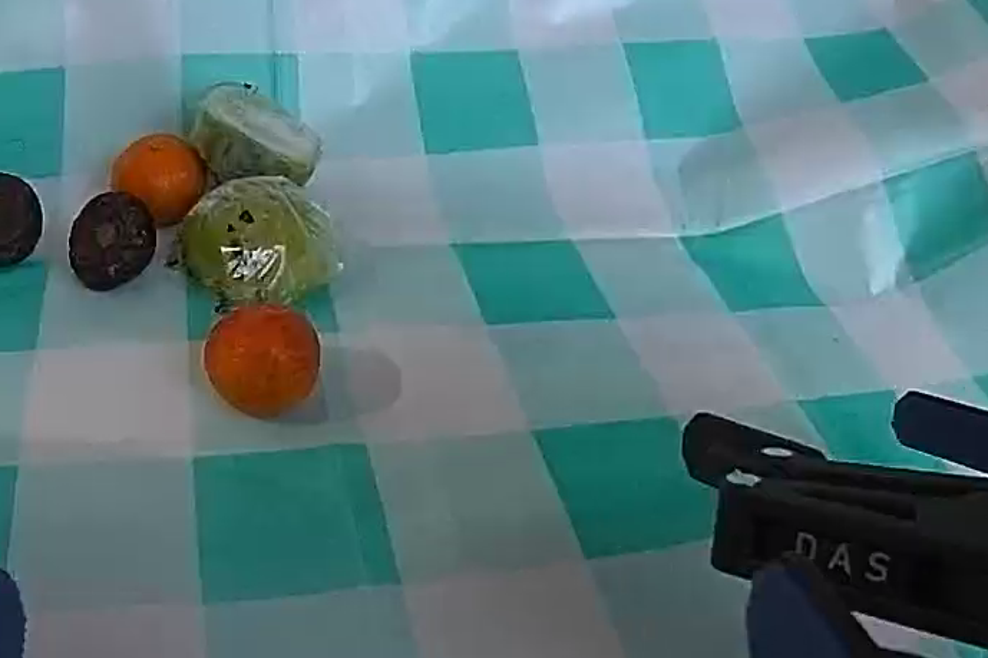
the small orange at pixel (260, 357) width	3.7 centimeters.
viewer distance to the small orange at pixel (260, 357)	27.4 centimeters.
